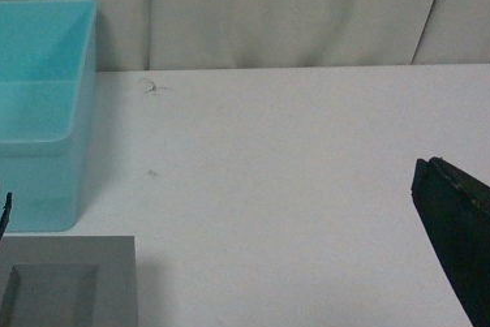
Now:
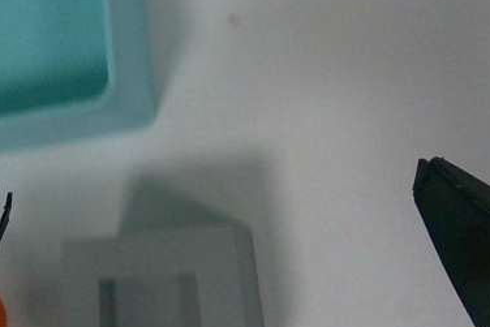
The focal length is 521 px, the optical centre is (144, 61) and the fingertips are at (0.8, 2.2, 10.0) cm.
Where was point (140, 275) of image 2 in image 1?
[51, 265]
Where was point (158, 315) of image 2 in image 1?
[54, 308]
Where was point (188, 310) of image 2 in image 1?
[82, 306]
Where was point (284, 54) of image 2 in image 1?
[187, 197]
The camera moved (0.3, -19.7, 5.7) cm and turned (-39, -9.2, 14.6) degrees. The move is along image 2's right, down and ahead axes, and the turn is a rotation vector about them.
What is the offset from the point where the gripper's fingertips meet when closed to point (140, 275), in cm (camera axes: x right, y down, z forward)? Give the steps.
Same point in image 1: (51, 265)
Lens distortion: small
Corrected for the turn = (51, 265) rotated by (39, 9.2, -14.6) degrees = (146, -96)
Shift in y = -96 - 275 = -371 px
Pixels from centre = -96 - 61 = -157 px
Depth = (focal length * move down - pixels from centre * move ahead) / shift = (521 * (-19.7) - (-157) * 5.7) / (-371) = (-10263.7 - (-894.9)) / (-371) = -9368.8 / (-371) = 25.3 cm
Right of the camera = (x - centre x) * depth / focal length = (140 - 144) * 25.3 / 521 = -0.2 cm
Down from the camera = (y - centre y) * depth / focal length = (275 - 61) * 25.3 / 521 = 10.4 cm
Offset = (right, down, depth) - fingertips = (-0.2, 10.4, 25.3) - (0.8, 2.2, 10.0) = (-1.0, 8.2, 15.3) cm
If I closed now, would that point be between the fingertips? no
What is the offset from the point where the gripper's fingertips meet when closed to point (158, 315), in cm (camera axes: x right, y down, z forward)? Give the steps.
Same point in image 1: (54, 308)
Lens distortion: small
Corrected for the turn = (54, 308) rotated by (39, 9.2, -14.6) degrees = (160, -60)
Shift in y = -60 - 315 = -375 px
Pixels from centre = -60 - 61 = -121 px
Depth = (focal length * move down - pixels from centre * move ahead) / shift = (521 * (-19.7) - (-121) * 5.7) / (-375) = (-10263.7 - (-689.7)) / (-375) = -9574 / (-375) = 25.5 cm
Right of the camera = (x - centre x) * depth / focal length = (158 - 144) * 25.5 / 521 = 0.7 cm
Down from the camera = (y - centre y) * depth / focal length = (315 - 61) * 25.5 / 521 = 12.4 cm
Offset = (right, down, depth) - fingertips = (0.7, 12.4, 25.5) - (0.8, 2.2, 10.0) = (-0.1, 10.2, 15.5) cm
If I closed now, would that point be between the fingertips? no
